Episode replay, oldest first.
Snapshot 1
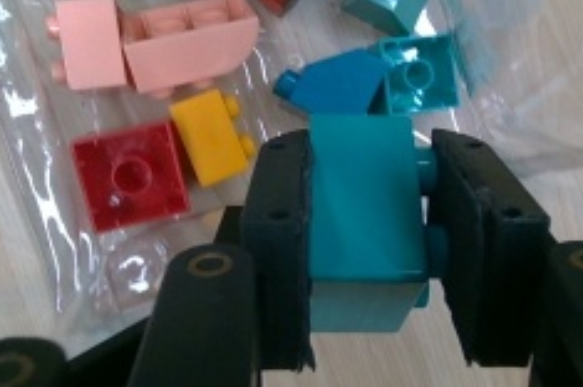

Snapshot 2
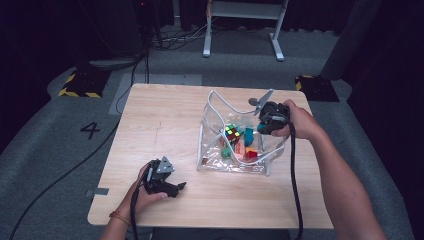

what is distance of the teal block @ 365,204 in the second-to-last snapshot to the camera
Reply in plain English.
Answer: In camera coordinates, the teal block @ 365,204 in the second-to-last snapshot has a depth of 96 mm.
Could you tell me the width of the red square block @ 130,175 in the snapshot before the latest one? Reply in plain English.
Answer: Edge to edge, the red square block @ 130,175 in the snapshot before the latest one spans 36 mm.
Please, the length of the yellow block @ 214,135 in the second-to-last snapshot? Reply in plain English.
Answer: The longest measurement of the yellow block @ 214,135 in the second-to-last snapshot is around 32 mm.
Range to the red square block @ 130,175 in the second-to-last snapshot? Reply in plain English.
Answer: In camera coordinates, the red square block @ 130,175 in the second-to-last snapshot has a depth of 199 mm.
